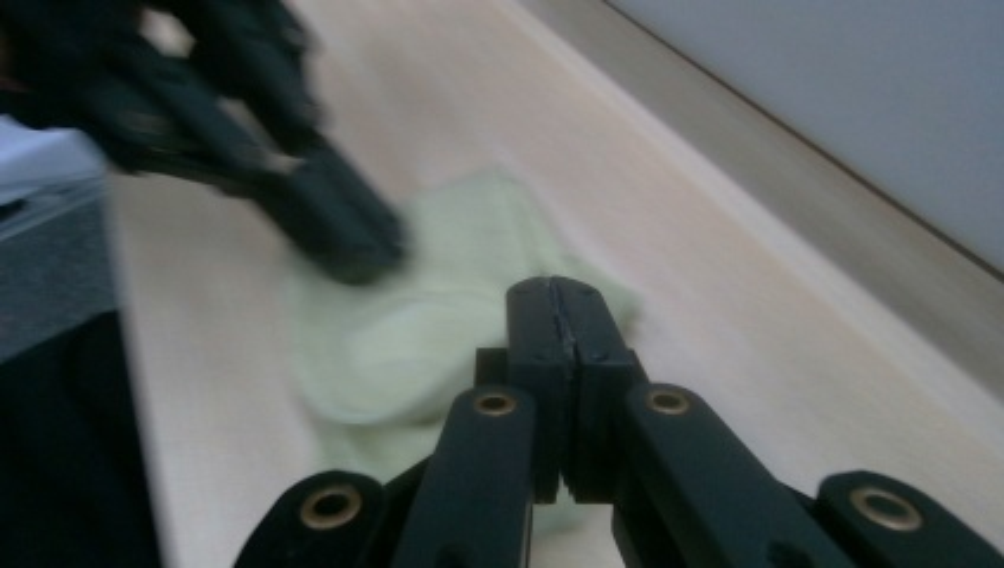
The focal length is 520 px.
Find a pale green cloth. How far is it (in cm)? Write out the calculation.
Pixel: (389, 337)
Endpoints: (303, 394), (549, 235)
Size in the image = sqrt((549 - 303)^2 + (394 - 235)^2) = 293 px
True size ≈ 9.2 cm
Distance from the camera = focal length * true size / size in the image = 520 * 9.2 / 293 = 16.3 cm
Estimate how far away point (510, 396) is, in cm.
6.9
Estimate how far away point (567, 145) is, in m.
0.20
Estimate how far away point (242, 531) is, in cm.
13.6
